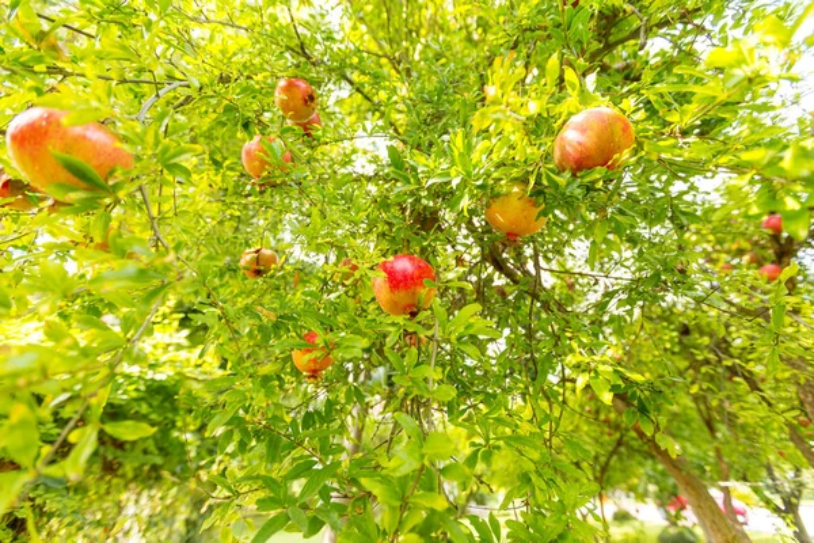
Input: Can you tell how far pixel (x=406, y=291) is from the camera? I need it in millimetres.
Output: 523
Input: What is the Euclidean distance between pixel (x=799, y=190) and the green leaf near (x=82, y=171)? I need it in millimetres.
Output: 484
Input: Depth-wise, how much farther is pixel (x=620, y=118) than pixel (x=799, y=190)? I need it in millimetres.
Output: 105
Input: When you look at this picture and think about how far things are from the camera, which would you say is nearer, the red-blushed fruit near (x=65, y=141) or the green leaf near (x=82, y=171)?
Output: green leaf
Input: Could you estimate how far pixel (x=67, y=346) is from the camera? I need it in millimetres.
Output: 301
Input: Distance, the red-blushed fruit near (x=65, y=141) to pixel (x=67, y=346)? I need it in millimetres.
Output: 167
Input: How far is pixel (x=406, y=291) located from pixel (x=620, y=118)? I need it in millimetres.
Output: 270
